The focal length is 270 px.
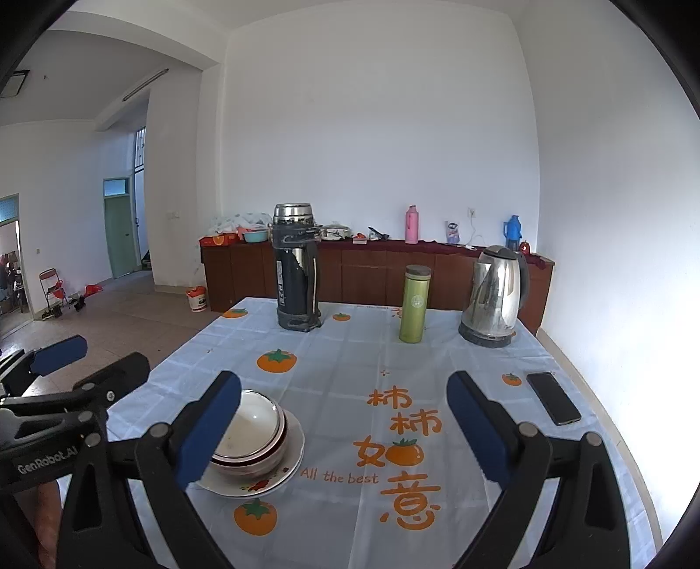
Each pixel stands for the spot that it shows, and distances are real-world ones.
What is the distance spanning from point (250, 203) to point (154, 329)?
178.2cm

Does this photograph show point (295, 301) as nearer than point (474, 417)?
No

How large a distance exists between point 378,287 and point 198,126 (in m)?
2.976

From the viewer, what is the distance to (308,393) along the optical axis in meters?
0.468

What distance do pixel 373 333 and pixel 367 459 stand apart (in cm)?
39.6

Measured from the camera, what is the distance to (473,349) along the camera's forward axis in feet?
1.966

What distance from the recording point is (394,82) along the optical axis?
6.620 ft

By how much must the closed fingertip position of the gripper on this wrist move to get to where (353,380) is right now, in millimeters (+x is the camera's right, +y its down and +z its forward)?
(21, 121, 380)

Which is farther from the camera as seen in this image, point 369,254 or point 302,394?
point 369,254

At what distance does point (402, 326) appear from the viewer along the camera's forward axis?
652 millimetres

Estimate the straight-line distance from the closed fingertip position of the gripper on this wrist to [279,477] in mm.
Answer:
227

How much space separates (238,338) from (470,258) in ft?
6.700

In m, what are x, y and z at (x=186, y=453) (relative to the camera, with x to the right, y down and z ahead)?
(-0.050, 0.049, 0.065)

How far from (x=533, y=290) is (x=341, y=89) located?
2741mm

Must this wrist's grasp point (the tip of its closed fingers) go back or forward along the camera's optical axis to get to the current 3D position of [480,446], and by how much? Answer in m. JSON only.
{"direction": "back", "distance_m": 0.049}

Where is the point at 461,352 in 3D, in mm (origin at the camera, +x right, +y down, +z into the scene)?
(289, 126, 595)

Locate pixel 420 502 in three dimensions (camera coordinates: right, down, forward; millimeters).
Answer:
(97, 252, 253)

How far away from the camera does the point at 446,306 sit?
89.96 inches

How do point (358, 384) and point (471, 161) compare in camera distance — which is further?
point (471, 161)

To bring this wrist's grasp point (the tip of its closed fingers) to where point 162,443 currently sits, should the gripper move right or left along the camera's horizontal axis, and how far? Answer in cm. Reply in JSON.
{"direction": "left", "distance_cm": 5.9}

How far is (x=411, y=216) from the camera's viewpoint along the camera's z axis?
234.2cm

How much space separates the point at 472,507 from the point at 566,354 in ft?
7.208

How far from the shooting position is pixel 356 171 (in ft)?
8.008

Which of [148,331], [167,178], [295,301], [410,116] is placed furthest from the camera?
[167,178]

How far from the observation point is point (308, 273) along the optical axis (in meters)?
0.661

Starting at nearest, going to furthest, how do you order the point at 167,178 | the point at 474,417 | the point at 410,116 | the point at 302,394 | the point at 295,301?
the point at 474,417
the point at 302,394
the point at 295,301
the point at 410,116
the point at 167,178

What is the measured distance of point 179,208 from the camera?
2.953 m
